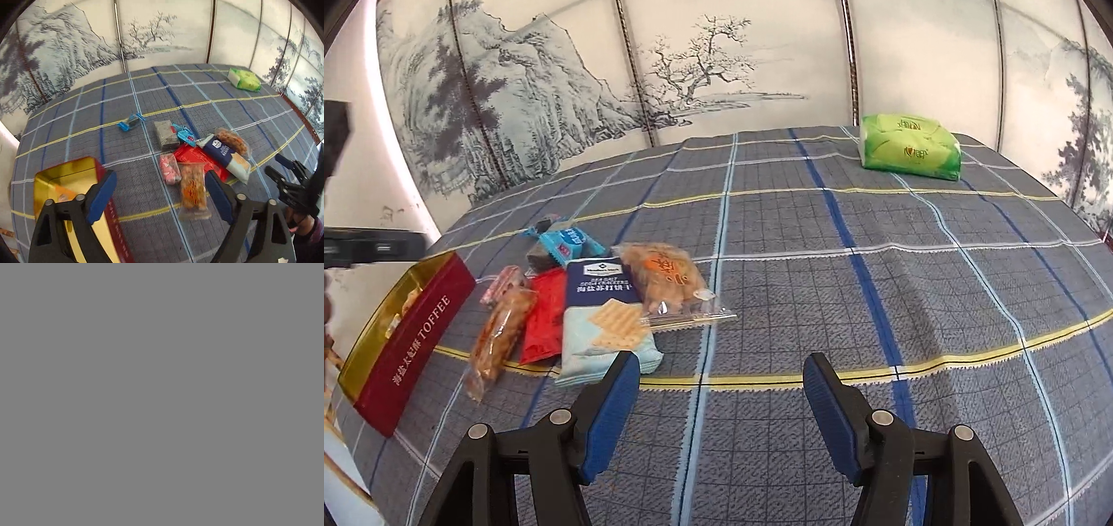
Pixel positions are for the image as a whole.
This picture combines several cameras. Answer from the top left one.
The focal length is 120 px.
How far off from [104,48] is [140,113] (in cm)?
43.1

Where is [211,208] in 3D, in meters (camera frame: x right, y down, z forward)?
(0.088, 0.124, 0.179)

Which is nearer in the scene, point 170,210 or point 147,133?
point 170,210

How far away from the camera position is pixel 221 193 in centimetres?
7.3

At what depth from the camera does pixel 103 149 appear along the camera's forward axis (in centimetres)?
25.1

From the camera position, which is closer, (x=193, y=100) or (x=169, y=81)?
(x=193, y=100)

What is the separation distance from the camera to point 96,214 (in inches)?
2.50

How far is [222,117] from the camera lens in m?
0.302

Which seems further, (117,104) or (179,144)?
(117,104)

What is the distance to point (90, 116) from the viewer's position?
31.3 cm

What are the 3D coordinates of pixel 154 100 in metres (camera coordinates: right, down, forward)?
(-0.018, -0.107, 0.342)

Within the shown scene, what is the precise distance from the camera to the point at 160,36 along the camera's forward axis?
0.467 metres

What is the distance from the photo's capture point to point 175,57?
0.577 meters

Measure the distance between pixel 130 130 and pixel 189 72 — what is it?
360mm

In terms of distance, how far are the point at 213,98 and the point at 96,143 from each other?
350mm

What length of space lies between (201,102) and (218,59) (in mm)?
564

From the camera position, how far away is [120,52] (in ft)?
1.574
